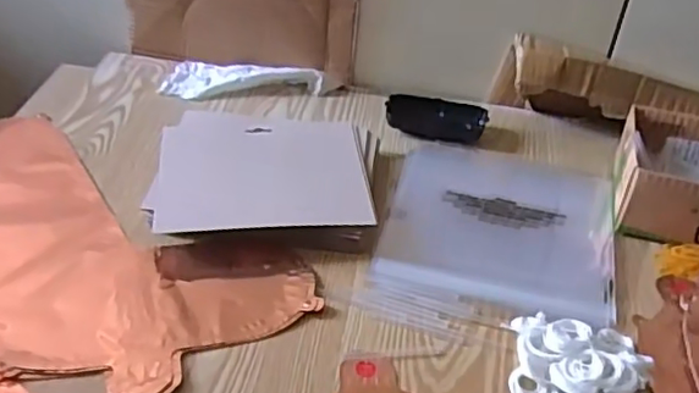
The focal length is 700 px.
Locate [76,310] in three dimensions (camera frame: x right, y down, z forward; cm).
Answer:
(-22.0, 9.2, 55.2)

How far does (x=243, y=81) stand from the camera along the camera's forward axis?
0.847m

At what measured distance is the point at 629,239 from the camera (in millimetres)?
674

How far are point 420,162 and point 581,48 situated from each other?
0.249 metres

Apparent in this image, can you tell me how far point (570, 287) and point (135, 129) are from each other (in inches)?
18.95

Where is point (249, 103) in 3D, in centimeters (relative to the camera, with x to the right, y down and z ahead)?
(-11.8, -10.9, 83.4)

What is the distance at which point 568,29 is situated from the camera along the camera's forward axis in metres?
0.815

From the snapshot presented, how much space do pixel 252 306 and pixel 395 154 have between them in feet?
0.873

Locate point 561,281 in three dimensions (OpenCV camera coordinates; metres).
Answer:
(0.186, 0.076, 0.617)

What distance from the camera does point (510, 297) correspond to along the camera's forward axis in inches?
23.26

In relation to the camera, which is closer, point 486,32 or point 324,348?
point 324,348

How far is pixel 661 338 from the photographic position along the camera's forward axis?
55.9 centimetres

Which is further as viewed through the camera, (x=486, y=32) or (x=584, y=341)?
(x=486, y=32)

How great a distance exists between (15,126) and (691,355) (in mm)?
699

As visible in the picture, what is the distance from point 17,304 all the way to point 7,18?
72.6 centimetres

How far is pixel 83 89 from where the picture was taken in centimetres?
84.6

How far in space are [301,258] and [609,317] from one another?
26.4 cm

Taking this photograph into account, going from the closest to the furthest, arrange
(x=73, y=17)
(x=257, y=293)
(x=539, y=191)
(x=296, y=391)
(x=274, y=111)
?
(x=296, y=391), (x=257, y=293), (x=539, y=191), (x=274, y=111), (x=73, y=17)

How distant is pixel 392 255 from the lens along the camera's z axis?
62.4 centimetres

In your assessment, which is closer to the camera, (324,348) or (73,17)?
(324,348)

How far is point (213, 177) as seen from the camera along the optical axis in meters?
0.676

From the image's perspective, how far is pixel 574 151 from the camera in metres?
0.784

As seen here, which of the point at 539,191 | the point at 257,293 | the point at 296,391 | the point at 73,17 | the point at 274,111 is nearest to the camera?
the point at 296,391
